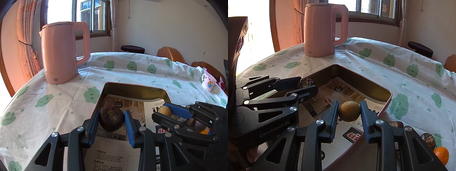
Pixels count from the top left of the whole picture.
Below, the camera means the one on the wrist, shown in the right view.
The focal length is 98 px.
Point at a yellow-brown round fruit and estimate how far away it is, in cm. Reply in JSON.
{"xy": [349, 111], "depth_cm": 10.1}
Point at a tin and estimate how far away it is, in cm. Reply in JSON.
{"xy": [363, 78], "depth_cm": 18.6}
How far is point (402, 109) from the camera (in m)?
0.17
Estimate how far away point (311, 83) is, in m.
0.15
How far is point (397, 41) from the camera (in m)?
1.95
